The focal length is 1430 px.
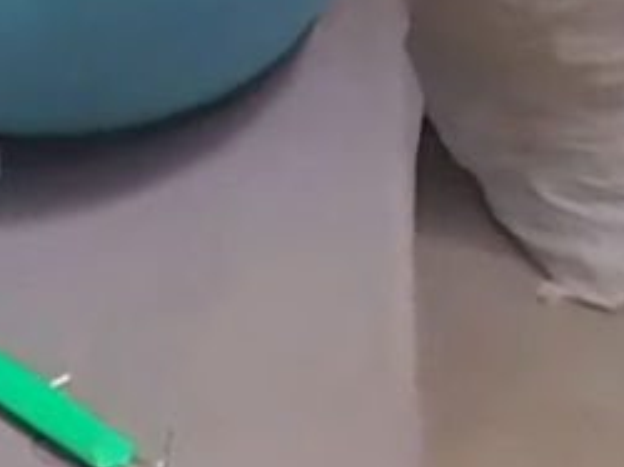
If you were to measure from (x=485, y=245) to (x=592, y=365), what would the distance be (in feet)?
0.600

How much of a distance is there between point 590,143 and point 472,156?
0.404 feet

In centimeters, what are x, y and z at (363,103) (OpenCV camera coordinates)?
(2.1, -5.3, 58.8)

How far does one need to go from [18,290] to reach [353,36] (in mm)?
186

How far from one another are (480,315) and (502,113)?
0.209m

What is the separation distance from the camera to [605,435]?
1.354m

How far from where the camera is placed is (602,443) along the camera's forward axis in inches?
53.01

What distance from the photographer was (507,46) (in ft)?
4.597

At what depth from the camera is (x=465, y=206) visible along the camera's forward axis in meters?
1.558

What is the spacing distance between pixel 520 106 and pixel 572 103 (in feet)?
0.175

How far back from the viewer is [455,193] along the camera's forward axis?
156.7 centimetres

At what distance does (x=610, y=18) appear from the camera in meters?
1.385

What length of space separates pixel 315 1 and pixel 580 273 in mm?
933

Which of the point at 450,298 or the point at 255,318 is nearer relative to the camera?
the point at 255,318

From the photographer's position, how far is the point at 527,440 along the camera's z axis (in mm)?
1329

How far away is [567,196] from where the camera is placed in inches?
59.70

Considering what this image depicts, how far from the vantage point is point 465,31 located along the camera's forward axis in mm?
1383

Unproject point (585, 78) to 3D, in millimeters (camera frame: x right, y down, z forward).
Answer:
(273, -155, 1439)

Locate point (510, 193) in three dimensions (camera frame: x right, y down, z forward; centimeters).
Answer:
(21.3, -4.3, 154.6)
